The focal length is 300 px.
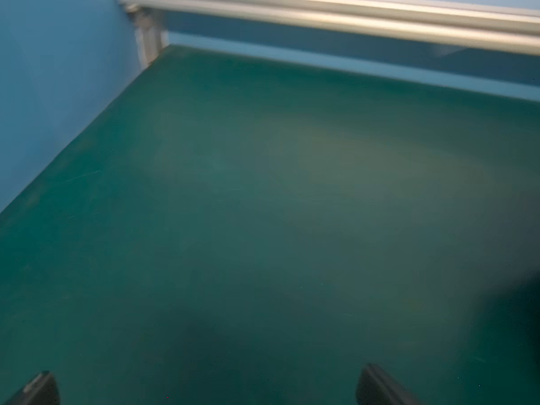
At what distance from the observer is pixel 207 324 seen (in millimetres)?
201

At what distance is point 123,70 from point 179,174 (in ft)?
0.79

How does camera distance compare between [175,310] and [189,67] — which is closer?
[175,310]

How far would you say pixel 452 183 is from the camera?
0.32m

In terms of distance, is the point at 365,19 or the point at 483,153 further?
the point at 365,19

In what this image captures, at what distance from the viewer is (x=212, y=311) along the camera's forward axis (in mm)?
207

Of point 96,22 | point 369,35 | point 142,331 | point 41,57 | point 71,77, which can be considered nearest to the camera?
point 142,331

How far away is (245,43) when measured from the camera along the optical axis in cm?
44.8

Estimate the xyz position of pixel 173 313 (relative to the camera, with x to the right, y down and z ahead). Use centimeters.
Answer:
(-6.8, 7.3, 20.1)

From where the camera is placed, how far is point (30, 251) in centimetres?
20.7

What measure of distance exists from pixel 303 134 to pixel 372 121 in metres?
0.08

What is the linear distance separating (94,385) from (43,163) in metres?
0.25

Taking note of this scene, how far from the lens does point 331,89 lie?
0.40 metres

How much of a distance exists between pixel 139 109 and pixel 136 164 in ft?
0.29

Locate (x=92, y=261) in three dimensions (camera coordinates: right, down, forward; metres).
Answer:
(-0.138, 0.043, 0.211)

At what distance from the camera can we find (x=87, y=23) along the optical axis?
333mm

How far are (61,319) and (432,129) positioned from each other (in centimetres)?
39.6

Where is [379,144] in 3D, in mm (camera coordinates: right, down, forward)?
(109, -57, 343)

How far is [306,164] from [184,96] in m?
0.17

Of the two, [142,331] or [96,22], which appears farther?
[96,22]

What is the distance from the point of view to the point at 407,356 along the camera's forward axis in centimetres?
21.5

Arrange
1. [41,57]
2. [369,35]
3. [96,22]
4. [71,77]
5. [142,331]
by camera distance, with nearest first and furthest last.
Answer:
[142,331], [41,57], [71,77], [96,22], [369,35]

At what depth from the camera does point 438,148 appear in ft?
1.15
